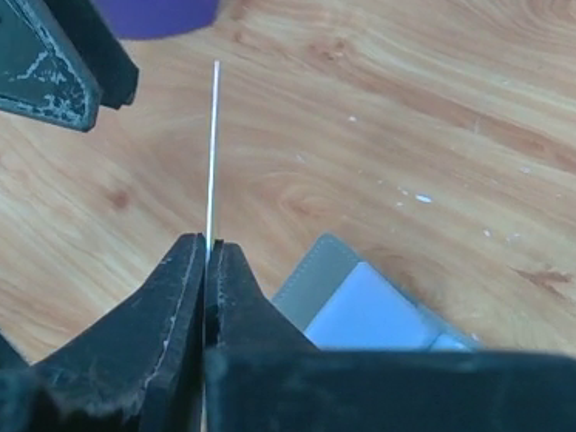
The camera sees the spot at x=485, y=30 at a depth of 39.9 cm.
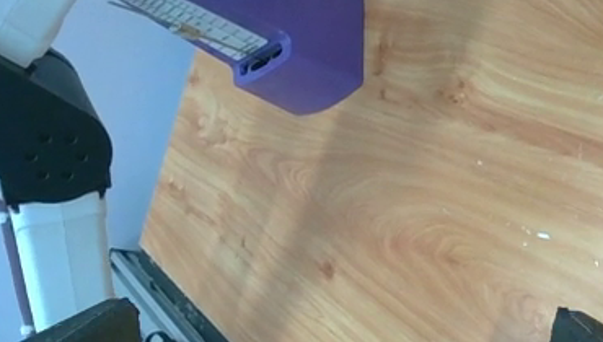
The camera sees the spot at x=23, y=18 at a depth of 38.1 cm.
